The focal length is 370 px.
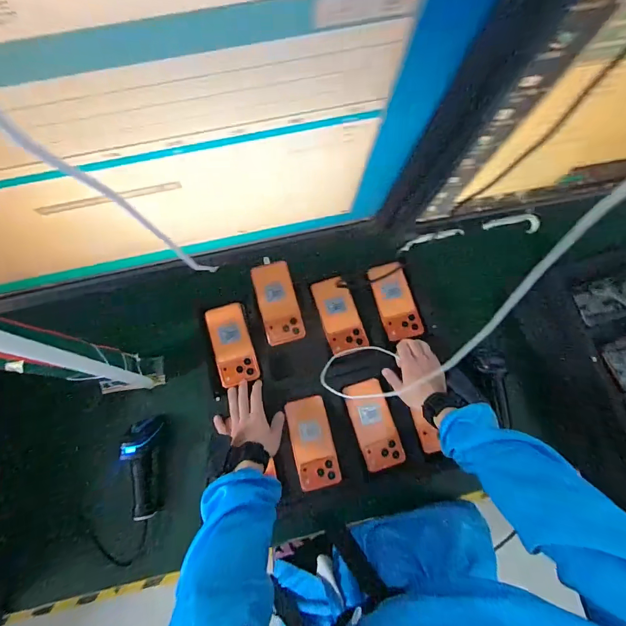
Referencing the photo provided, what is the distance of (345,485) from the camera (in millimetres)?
679

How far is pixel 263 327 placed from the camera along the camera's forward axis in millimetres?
749

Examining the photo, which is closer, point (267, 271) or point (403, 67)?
point (403, 67)

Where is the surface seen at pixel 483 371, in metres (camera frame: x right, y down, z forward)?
(0.323, 0.112, 0.694)

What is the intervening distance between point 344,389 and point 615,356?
477mm

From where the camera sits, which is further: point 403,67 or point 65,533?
point 65,533

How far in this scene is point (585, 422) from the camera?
0.669m

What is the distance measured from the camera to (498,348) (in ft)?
2.316

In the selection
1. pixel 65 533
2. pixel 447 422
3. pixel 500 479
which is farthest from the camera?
pixel 65 533

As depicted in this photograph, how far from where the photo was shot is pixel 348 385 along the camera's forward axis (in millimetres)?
732

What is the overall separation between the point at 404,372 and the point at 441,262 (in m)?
0.233

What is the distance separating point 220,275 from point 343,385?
0.339 m

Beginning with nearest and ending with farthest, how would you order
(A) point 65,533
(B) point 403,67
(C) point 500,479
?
(B) point 403,67 < (C) point 500,479 < (A) point 65,533

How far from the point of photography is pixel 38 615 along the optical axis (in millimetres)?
1264

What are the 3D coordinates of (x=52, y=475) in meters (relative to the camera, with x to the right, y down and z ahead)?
(-0.450, 0.281, 0.634)

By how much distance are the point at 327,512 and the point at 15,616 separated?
137.9cm

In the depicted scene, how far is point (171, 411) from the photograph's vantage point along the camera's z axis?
740 mm

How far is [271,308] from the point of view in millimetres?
746

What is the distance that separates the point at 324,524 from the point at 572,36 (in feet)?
2.318

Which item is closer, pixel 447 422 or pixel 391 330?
pixel 447 422

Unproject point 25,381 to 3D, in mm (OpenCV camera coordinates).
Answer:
(-482, 115, 614)

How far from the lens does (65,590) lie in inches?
24.23

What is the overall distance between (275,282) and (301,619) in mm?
559
